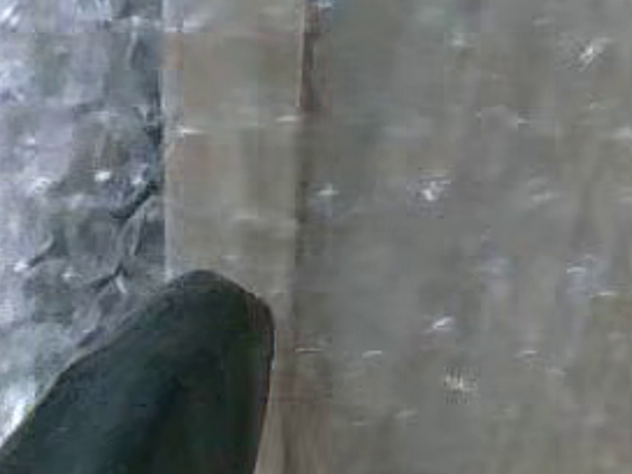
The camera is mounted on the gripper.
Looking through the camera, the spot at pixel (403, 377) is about 11.8 cm away.
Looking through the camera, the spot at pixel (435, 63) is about 9.9 cm away.
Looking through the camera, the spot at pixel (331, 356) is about 11.5 cm away.
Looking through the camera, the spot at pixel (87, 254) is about 12.1 cm away.
